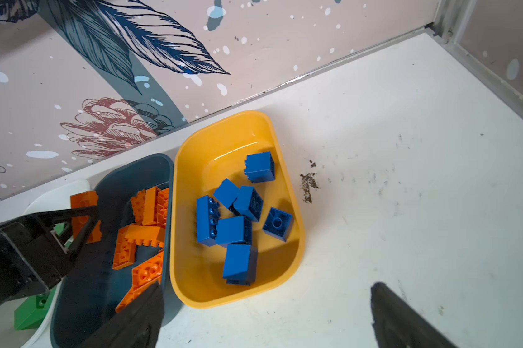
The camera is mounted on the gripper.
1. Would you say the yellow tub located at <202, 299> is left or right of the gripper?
left
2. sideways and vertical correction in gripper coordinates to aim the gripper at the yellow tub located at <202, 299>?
left 2.7 inches and down 5.2 inches
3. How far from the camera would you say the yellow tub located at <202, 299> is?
9.0 inches
